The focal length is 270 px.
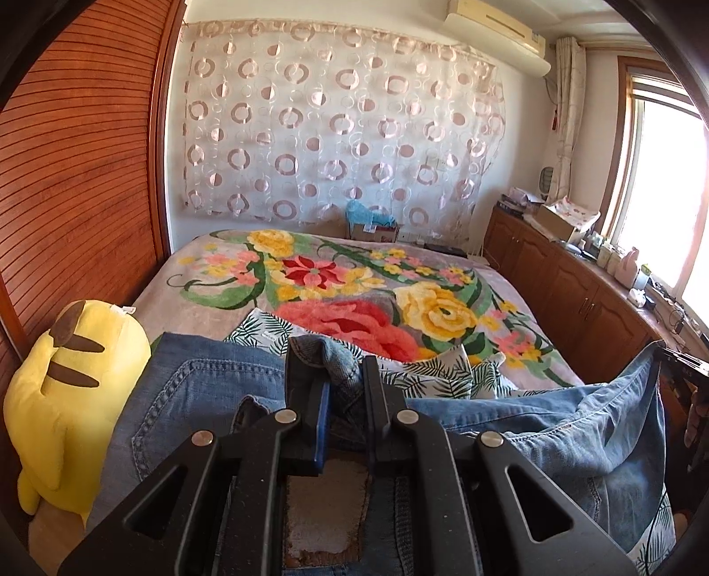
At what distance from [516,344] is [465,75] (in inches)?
68.08

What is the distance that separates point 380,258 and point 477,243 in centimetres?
126.1

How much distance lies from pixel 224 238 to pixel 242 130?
3.072 feet

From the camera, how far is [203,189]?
160.0 centimetres

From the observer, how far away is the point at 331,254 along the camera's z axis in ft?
3.523

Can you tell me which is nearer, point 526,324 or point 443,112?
point 526,324

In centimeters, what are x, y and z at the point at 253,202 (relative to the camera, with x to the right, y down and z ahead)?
(-63.0, -62.7, 169.5)

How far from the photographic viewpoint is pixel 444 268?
3.743 ft

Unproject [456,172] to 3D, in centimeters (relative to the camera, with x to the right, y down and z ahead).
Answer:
(74.3, -84.9, 163.9)

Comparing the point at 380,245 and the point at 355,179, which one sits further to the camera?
the point at 355,179

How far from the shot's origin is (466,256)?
6.170 feet

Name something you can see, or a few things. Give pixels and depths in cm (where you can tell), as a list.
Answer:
- jeans (199, 390): 16.4 cm
- leaf-print cloth (262, 330): 65.7 cm
- yellow plush toy (66, 398)
- bed (221, 261): 85.0 cm
- wooden wardrobe (83, 177)

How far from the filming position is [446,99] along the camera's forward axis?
4.512 ft

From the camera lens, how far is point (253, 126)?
1.416m

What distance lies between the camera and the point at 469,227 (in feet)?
6.210

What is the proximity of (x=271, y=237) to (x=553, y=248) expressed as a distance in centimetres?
154.2

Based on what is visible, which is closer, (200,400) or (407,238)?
(200,400)

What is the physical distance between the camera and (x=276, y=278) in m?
0.866
